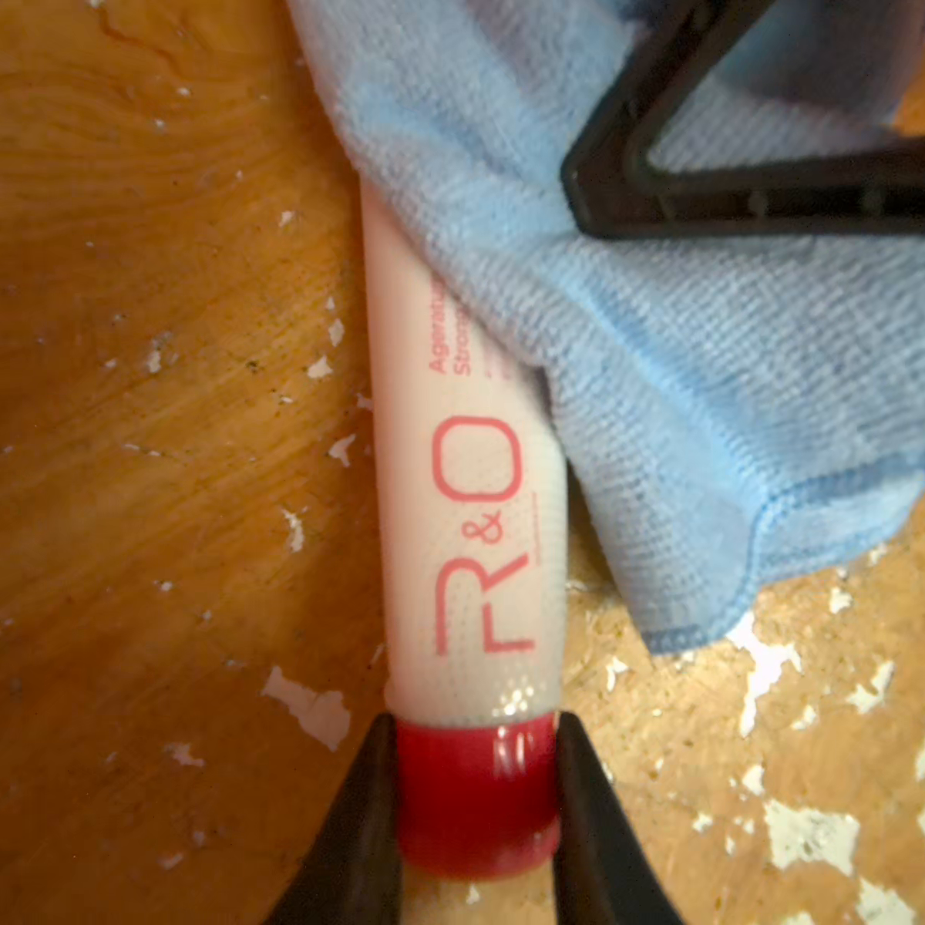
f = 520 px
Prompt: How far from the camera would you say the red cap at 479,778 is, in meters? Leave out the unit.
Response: 0.078

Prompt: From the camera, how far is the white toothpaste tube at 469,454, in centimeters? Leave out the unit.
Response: 8.3

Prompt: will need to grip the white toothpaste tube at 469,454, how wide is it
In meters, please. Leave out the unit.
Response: 0.031

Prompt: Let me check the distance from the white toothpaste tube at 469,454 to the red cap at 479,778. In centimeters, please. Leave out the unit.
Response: 4.6

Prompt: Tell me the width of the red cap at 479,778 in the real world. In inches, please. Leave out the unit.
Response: 0.9

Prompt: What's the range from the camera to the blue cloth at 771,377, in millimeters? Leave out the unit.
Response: 86

